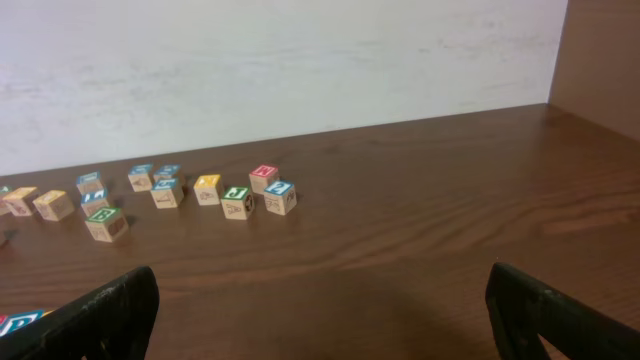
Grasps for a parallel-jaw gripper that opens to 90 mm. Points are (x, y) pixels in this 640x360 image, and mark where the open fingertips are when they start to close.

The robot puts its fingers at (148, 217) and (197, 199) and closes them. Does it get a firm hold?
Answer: No

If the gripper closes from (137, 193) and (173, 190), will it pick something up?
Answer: No

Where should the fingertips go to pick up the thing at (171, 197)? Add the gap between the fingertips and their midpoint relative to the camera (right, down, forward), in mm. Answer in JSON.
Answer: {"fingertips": [[151, 200], [188, 197]], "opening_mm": 53, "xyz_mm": [-206, 29, 453]}

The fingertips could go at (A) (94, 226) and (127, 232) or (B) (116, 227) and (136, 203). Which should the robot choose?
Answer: A

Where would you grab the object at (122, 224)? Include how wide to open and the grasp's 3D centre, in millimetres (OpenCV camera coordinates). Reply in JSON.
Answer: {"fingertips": [[86, 248], [131, 212]], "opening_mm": 71, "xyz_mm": [-258, 64, 402]}

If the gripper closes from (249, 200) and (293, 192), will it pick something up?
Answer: No

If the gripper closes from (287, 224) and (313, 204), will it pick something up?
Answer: No

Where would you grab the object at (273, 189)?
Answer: [[258, 207], [304, 199]]

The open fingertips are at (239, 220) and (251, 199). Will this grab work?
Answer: Yes

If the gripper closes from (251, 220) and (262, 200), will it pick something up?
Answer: No

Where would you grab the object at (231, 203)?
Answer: [[229, 225], [254, 195]]

